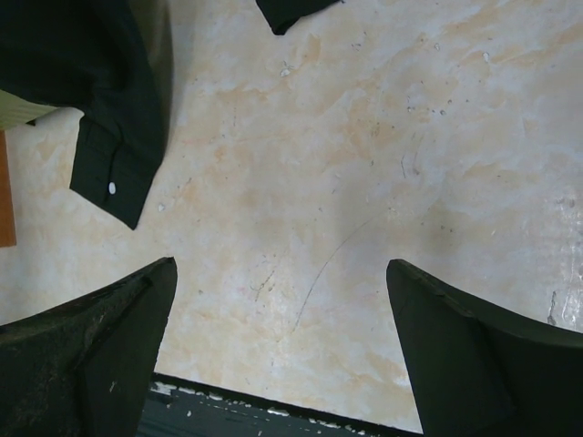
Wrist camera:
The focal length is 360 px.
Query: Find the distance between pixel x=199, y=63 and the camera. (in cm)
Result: Maybe 31.4 cm.
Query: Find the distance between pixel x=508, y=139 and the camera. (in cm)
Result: Maybe 21.3 cm.
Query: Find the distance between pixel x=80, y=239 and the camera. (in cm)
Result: Maybe 40.0 cm.
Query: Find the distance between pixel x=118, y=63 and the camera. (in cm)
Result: Maybe 28.2 cm.
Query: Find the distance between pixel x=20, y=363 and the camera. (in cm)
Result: Maybe 6.2 cm.
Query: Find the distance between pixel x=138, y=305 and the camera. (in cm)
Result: Maybe 11.2 cm.
